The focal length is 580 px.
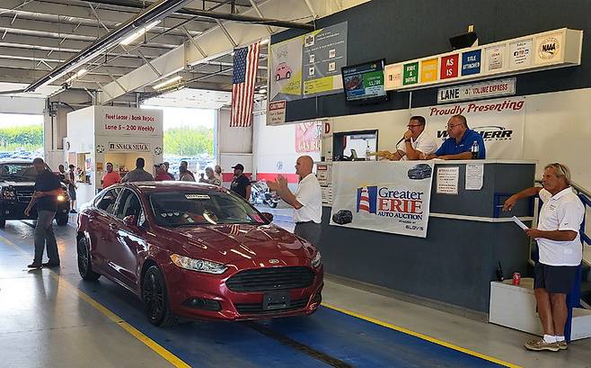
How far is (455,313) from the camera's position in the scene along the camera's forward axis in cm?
677

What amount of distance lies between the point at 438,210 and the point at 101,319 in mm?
4062

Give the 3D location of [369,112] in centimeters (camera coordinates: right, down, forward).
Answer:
(121, -116, 947)

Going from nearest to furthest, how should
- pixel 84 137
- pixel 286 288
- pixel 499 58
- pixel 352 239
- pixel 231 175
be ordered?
pixel 286 288 < pixel 499 58 < pixel 352 239 < pixel 84 137 < pixel 231 175

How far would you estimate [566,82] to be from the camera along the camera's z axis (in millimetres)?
6629

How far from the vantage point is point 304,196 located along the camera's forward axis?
7297mm

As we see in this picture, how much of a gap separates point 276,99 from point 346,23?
245 cm

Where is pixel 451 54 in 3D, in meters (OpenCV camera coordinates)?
(2.03, -1.69, 7.57)

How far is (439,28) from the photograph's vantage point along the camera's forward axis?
816 cm

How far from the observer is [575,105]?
21.5ft

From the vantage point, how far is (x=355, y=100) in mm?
9523

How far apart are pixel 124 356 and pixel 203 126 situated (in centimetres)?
2755

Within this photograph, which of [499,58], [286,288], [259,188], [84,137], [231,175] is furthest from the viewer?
[231,175]

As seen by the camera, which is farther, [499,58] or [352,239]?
[352,239]

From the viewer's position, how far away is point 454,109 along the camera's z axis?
26.6 ft

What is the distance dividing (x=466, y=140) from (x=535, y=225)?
4.15ft

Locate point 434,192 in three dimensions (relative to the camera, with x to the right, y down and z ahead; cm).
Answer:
(169, 10, 707)

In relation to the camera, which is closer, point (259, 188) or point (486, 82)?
point (486, 82)

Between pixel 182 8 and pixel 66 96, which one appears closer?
pixel 182 8

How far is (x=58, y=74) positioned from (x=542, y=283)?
14237 millimetres

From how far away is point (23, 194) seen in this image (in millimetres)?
14547

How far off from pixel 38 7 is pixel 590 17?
12.1 meters

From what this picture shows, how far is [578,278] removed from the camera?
18.4ft
